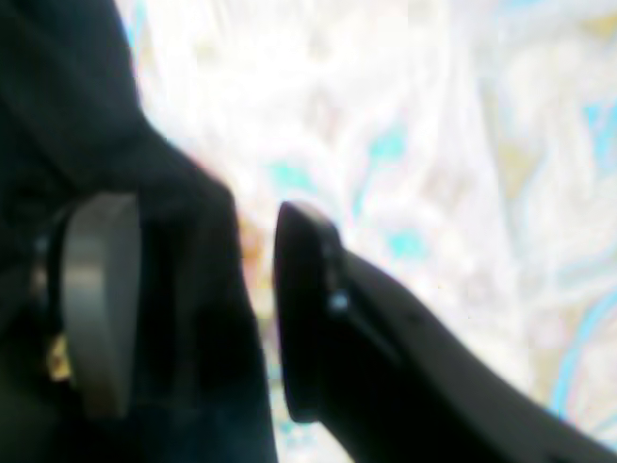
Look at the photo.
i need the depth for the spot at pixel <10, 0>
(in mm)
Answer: approximately 123 millimeters
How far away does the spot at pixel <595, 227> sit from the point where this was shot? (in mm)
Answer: approximately 177 millimeters
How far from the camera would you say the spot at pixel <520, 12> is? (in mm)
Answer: approximately 177 millimeters
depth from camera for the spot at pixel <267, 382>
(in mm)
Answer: approximately 134 millimeters
